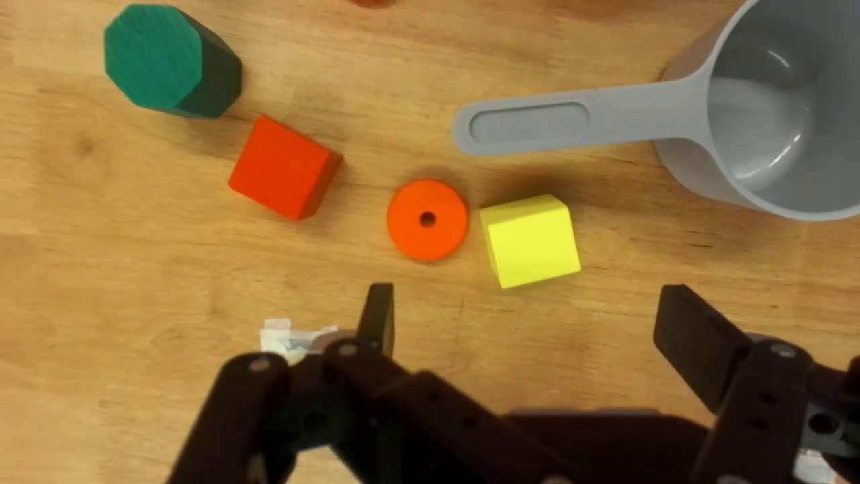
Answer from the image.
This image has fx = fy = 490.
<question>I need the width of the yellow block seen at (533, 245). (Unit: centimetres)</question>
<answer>about 3.6 cm</answer>
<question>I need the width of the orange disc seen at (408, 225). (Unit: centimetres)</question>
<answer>about 3.7 cm</answer>
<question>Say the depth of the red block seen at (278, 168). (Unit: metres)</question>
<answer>about 0.198 m</answer>
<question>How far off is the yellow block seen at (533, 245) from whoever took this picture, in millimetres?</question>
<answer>about 203 mm</answer>
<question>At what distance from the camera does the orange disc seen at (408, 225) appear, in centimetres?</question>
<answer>about 22.0 cm</answer>
